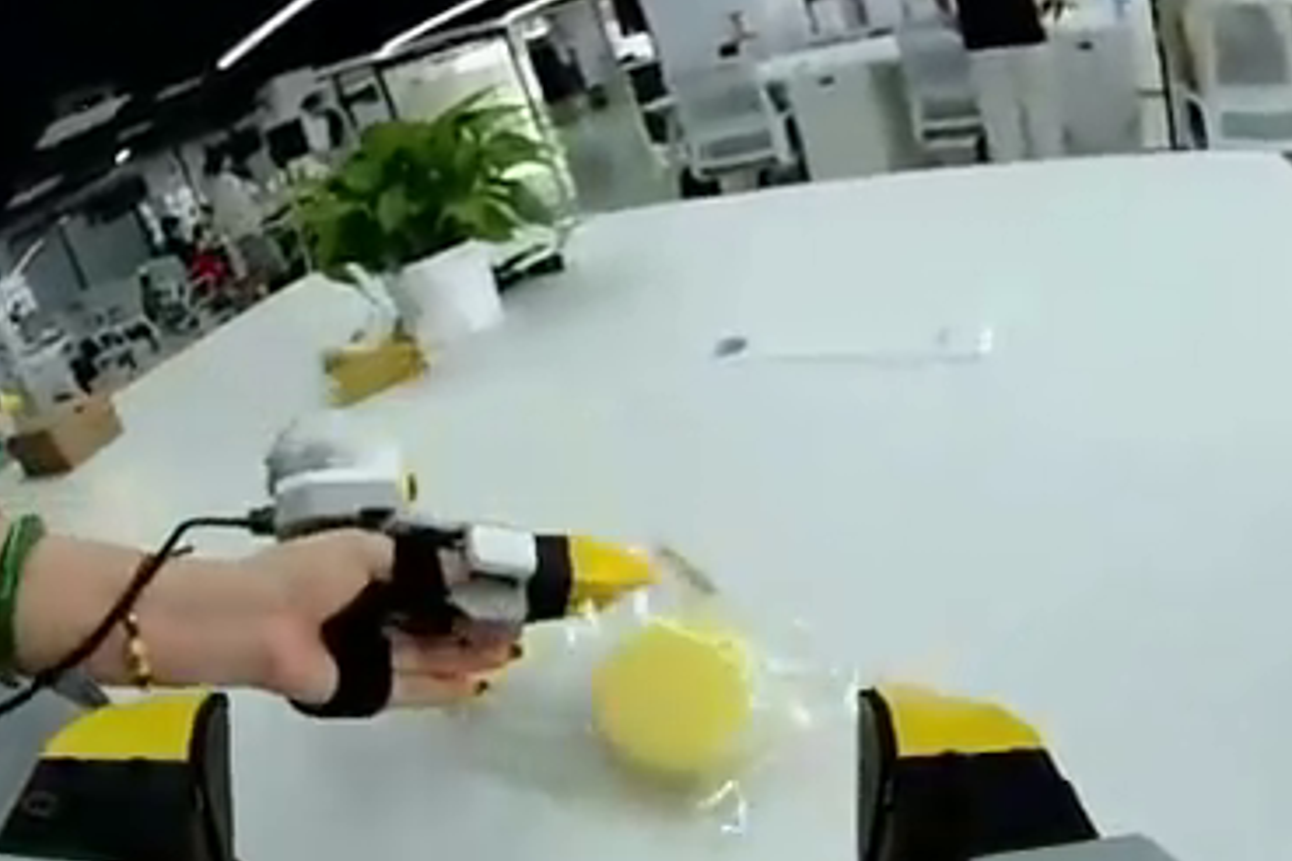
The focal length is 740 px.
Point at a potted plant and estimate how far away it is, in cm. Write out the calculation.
Position in the image: (414, 211)
Edge pixels: (379, 276), (521, 135)
Size in pixels = sqrt((521 - 379)^2 + (276 - 135)^2) = 200 px
Physical size: about 27.1 cm
Distance from the camera = focal length * physical size / size in pixels = 740 * 27.1 / 200 = 100.3 cm
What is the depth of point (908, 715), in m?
0.090
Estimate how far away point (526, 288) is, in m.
1.162
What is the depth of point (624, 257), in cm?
113.8
